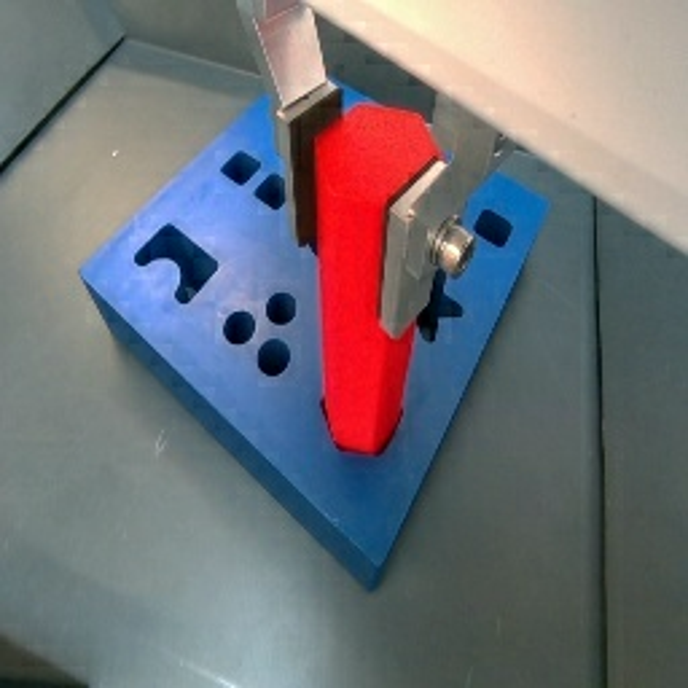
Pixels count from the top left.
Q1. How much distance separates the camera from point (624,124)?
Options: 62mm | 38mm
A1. 62mm

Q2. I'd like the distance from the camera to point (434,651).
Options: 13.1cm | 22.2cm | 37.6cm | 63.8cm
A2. 22.2cm

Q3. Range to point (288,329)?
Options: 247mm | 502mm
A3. 247mm

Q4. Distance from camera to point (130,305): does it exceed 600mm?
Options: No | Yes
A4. No

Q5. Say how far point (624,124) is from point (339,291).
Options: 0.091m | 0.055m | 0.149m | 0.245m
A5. 0.091m

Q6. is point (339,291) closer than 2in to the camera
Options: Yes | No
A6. No

